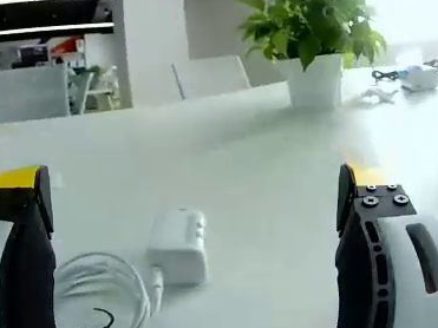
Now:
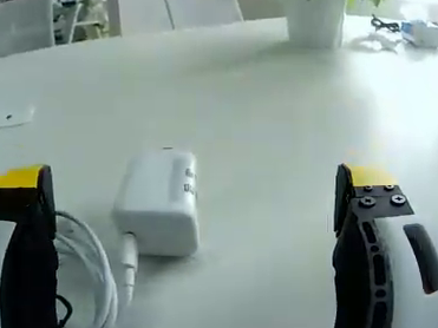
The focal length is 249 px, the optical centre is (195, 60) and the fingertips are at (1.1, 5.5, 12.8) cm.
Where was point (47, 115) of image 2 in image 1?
[72, 181]
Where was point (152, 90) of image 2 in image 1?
[167, 161]
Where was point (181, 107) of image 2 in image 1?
[193, 176]
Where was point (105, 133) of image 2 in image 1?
[129, 199]
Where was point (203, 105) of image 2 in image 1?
[212, 173]
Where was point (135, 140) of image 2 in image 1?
[155, 205]
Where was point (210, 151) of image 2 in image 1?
[220, 211]
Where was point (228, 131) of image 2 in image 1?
[233, 194]
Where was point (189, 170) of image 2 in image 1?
[199, 223]
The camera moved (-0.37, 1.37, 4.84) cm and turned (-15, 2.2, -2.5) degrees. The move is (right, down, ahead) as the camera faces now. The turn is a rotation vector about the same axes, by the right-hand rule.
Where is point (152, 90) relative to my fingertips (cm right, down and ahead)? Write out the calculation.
In image 1: (167, 161)
Lens distortion: small
With the camera's turn undone = (167, 161) rotated by (15, -2.2, 2.5) degrees = (157, 90)
Shift in x = 157 − 152 = 5 px, too small to triangulate
Depth by eye ≈ 32.5 cm
Right of the camera = (x − centre x) × depth / focal length = (152 − 195) × 32.5 / 249 = -5.6 cm
Down from the camera = (y − centre y) × depth / focal length = (90 − 60) × 32.5 / 249 = 3.9 cm
From the fingertips = (right, down, depth) − fingertips = (-5.6, 3.9, 32.5) − (1.1, 5.5, 12.8) = (-6.7, -1.6, 19.7) cm
Between the fingers? no
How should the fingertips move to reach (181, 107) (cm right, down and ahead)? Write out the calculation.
In image 1: (193, 176)
Lens distortion: too large to triangulate
Depth by eye ≈ 26.6 cm
Right of the camera ≈ -1.5 cm
Down from the camera ≈ 5.2 cm
From the fingertips = (right, down, depth) − fingertips = (-1.5, 5.2, 26.6) − (1.1, 5.5, 12.8) = (-2.6, -0.3, 13.8) cm
Between the fingers? no
